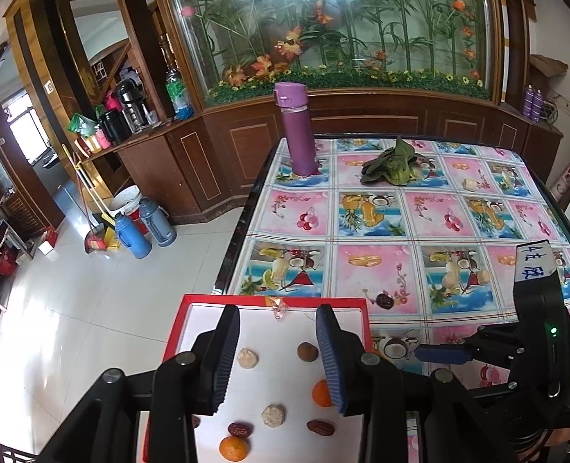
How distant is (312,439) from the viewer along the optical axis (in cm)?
20.9

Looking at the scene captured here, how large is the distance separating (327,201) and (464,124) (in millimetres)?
1309

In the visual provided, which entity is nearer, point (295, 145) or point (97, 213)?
point (295, 145)

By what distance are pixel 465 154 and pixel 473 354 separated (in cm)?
61.4

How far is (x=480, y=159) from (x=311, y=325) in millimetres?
646

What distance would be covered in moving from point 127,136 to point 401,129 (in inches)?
66.11

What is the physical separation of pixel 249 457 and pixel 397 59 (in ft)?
5.267

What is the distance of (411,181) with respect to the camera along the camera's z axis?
0.518 meters

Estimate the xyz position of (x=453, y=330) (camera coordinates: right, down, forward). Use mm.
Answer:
(240, 134, 278)

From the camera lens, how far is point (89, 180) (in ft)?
5.003

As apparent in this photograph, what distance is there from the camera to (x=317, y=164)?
0.592m

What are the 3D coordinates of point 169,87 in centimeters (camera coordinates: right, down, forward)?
(-63.0, -81.7, 113.6)

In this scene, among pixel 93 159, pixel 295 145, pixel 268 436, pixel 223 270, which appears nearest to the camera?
pixel 268 436

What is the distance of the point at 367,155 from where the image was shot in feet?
1.972

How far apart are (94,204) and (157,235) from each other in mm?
834

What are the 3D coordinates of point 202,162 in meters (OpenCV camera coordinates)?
(-0.510, -0.437, 1.482)

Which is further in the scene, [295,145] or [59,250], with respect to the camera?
[59,250]

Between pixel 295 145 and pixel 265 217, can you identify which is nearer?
pixel 265 217

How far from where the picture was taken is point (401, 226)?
0.429 meters

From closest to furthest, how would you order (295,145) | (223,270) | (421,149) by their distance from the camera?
1. (223,270)
2. (295,145)
3. (421,149)

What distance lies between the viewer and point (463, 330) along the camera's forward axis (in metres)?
0.273

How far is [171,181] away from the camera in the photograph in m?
1.480

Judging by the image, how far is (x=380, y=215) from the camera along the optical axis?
0.456 metres
